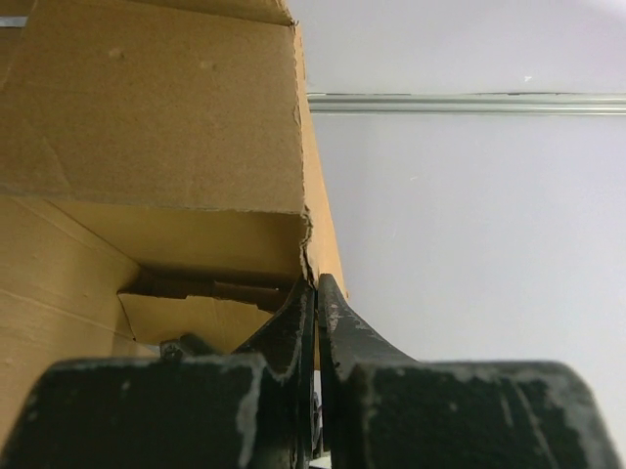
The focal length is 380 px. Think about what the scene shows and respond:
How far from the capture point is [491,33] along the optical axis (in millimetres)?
584

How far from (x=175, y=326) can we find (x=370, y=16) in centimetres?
51.8

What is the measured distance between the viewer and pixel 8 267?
8.63 inches

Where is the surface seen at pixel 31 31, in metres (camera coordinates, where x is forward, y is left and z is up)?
(0.147, 0.112, 0.079)

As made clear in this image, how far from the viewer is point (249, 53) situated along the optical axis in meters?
0.15

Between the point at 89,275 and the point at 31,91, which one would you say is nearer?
the point at 31,91

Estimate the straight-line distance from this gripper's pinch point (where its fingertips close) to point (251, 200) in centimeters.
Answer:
4.1

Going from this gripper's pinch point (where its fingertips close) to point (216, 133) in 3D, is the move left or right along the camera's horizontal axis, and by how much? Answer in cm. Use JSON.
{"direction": "left", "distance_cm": 3.5}

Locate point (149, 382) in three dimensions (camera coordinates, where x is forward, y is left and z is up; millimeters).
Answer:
(33, 15, -13)

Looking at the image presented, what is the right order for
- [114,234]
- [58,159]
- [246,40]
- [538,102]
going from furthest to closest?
[538,102] > [114,234] > [246,40] > [58,159]

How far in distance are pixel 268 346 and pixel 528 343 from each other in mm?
733

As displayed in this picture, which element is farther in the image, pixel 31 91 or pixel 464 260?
pixel 464 260

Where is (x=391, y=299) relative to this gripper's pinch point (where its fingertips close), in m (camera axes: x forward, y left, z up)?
(0.588, -0.142, -0.107)

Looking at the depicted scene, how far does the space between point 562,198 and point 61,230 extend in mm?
795

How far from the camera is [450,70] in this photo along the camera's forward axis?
693 mm

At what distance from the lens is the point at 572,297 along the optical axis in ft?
2.25

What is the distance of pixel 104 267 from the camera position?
29.2 centimetres

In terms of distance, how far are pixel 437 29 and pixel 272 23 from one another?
20.48 inches

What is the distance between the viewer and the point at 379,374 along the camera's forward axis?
34 mm

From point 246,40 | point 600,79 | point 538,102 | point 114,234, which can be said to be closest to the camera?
point 246,40

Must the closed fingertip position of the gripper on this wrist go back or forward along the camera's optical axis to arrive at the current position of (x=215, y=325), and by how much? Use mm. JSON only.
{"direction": "forward", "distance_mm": 154}

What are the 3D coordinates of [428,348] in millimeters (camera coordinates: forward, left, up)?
(708, -204, -213)

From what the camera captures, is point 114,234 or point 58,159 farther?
point 114,234

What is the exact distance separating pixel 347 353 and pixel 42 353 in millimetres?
255

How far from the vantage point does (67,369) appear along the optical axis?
0.114 ft

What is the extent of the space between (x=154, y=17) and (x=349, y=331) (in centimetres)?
14.8

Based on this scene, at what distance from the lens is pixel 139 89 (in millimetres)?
142
